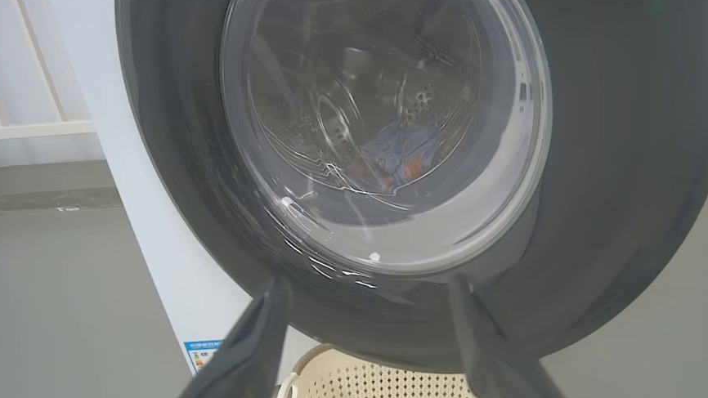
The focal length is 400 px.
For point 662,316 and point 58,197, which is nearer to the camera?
point 662,316

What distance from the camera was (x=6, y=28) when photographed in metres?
0.972

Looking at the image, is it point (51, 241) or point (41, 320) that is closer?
point (41, 320)

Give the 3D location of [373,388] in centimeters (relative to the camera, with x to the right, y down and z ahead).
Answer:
(2.8, 27.6, 56.1)

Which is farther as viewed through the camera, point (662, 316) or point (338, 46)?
point (662, 316)

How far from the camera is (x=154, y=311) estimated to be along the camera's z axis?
780 millimetres

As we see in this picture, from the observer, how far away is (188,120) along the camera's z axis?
399 mm

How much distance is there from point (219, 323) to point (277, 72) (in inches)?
13.43

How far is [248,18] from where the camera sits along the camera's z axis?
1.258ft

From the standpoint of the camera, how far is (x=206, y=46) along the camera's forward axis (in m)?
0.378

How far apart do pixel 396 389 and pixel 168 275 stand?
350 mm

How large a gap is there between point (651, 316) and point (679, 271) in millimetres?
196

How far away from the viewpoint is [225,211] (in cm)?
43.5

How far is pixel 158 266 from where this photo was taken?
50.1cm

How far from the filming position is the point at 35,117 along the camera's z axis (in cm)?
108.0

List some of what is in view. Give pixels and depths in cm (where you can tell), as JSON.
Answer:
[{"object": "clothes", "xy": [399, 154]}, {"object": "basket", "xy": [383, 387], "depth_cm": 56.1}, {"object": "door", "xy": [626, 134]}]

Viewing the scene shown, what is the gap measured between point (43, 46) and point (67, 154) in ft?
0.950

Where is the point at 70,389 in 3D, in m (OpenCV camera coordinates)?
(-0.458, 0.309, 0.640)
